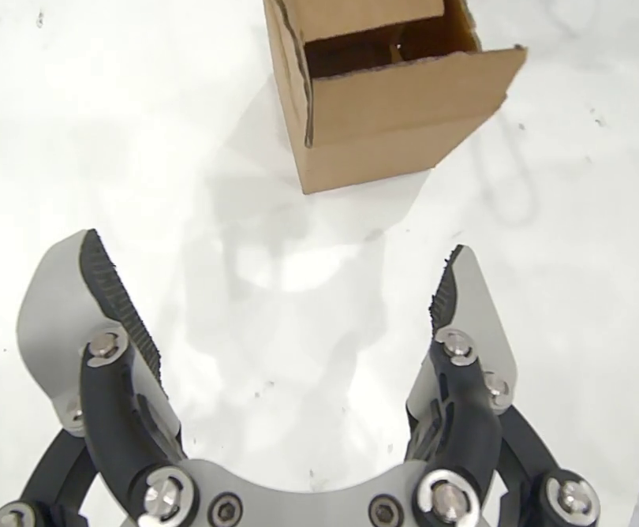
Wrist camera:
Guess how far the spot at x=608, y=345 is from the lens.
Close to 9.2in.
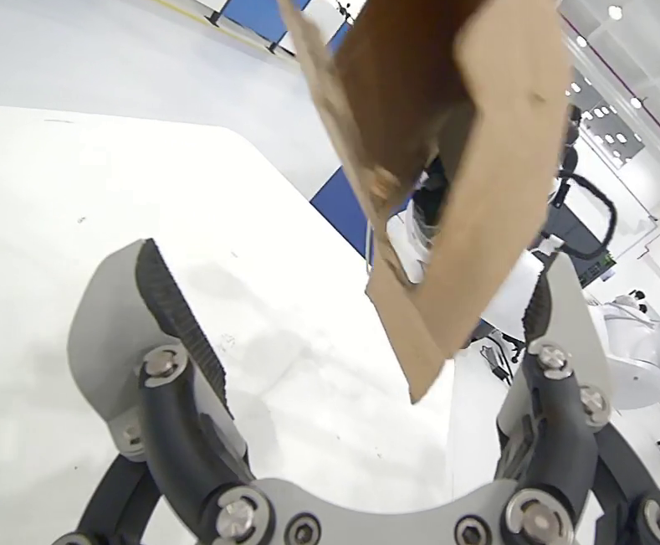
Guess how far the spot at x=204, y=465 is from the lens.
Close to 3.1in.
